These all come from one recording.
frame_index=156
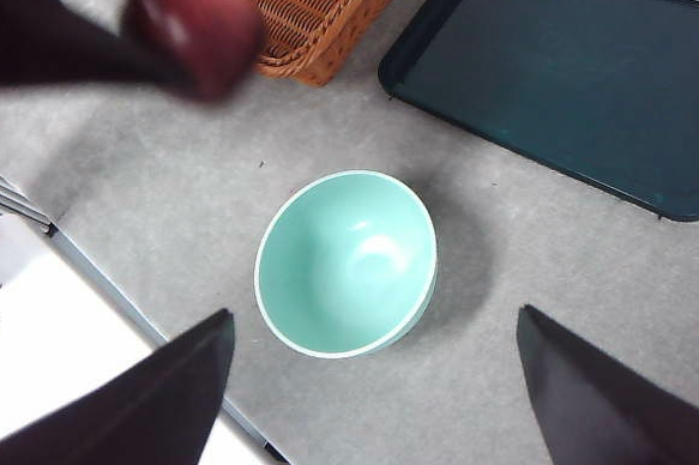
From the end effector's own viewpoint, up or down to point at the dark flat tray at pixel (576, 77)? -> Up
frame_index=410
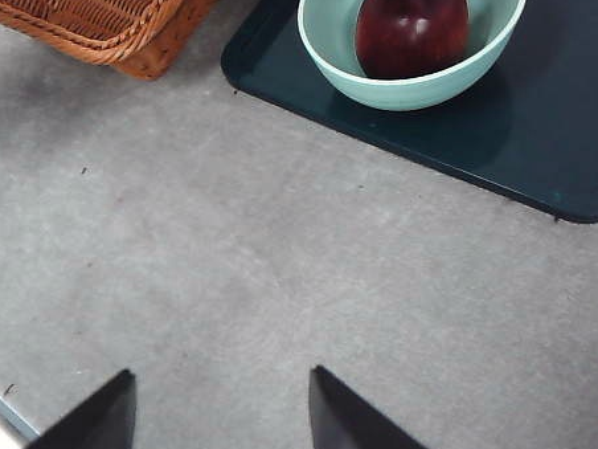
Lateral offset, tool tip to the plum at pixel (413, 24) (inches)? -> Right: 4.0 inches
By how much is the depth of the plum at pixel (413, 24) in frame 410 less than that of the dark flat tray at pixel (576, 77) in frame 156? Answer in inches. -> 2.7 inches
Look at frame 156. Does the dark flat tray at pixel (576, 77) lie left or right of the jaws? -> Right
